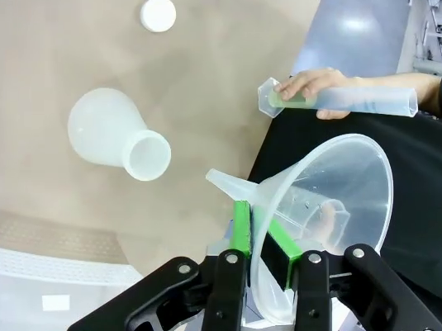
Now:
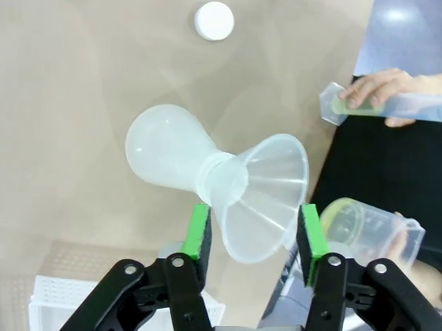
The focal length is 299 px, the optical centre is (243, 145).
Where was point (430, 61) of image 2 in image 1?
[382, 70]
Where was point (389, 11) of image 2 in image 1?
[345, 19]
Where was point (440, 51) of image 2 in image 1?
[394, 62]
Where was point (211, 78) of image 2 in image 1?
[151, 66]
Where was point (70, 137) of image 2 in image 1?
[20, 113]
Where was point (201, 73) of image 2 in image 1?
[142, 61]
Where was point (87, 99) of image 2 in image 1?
[38, 79]
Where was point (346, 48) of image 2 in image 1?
[285, 48]
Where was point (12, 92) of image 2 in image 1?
out of view
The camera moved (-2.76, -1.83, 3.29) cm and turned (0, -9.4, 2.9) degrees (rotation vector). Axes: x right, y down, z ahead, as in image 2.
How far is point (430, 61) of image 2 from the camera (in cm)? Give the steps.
Match in image 1: (382, 70)
Lens distortion: too large to triangulate
Estimated depth: about 281.5 cm
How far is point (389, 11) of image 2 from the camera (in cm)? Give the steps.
Match in image 1: (345, 19)
Lens distortion: too large to triangulate
Estimated depth: about 218.7 cm
